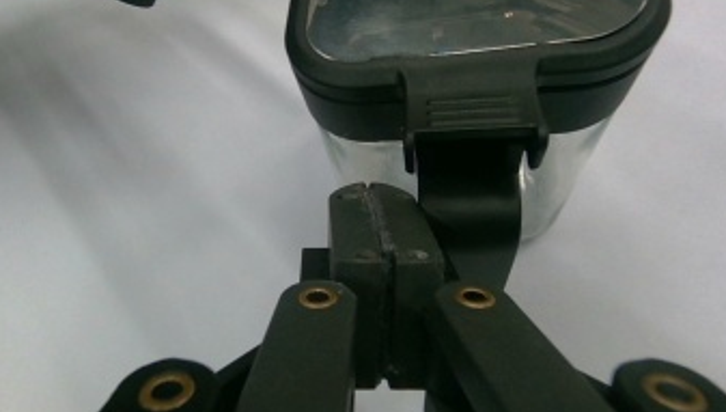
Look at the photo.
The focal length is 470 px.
The point at (401, 402) appears at a camera distance of 14.3 cm.
The difference in camera distance, the point at (541, 262) minus the latch at (470, 126), is 7.5 cm.
distance from the latch at (470, 126) to the point at (421, 55) is roughly 3.0 cm
Measured from the camera, the point at (421, 55) is 10.4 cm away.
